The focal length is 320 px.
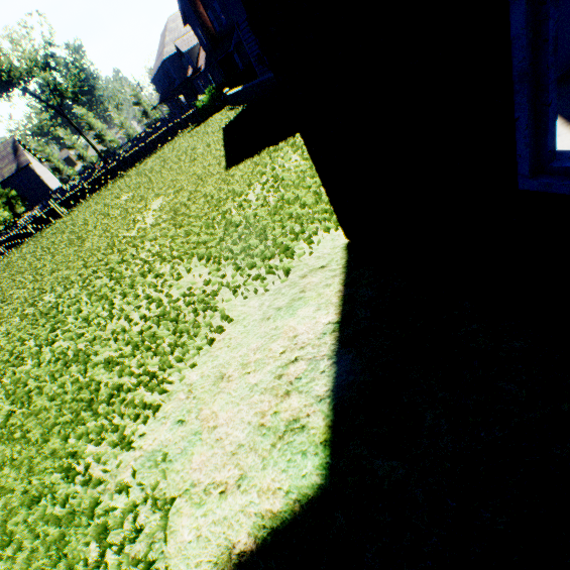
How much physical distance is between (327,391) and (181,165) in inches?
534

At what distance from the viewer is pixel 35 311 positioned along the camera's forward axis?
7881 millimetres

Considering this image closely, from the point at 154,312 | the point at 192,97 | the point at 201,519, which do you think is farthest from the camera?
the point at 192,97

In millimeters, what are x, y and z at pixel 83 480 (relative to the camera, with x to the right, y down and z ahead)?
(-1806, 1754, 2780)

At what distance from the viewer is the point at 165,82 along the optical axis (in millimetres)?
56270

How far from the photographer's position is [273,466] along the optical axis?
2.12 m

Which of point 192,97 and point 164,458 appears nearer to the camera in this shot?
point 164,458

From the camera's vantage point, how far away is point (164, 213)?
29.0 feet

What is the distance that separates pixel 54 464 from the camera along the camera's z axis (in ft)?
10.2

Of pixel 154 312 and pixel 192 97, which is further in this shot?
pixel 192 97

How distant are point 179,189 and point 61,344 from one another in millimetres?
6677

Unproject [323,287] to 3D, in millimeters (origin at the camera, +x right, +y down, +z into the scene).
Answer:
(396, 29, 3374)

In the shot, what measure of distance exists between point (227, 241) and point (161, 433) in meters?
3.19

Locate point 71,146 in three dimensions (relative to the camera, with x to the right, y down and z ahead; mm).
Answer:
(-44545, -28568, 67896)

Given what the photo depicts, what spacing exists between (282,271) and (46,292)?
27.2 ft

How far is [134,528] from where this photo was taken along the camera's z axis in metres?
2.17

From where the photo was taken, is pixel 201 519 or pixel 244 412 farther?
pixel 244 412

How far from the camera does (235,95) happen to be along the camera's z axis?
19604 millimetres

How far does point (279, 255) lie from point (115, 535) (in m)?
3.15

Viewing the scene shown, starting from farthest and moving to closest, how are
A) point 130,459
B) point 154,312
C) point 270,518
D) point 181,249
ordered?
point 181,249
point 154,312
point 130,459
point 270,518

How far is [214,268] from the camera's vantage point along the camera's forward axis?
472cm

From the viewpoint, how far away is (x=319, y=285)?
135 inches

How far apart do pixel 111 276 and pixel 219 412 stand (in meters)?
5.41
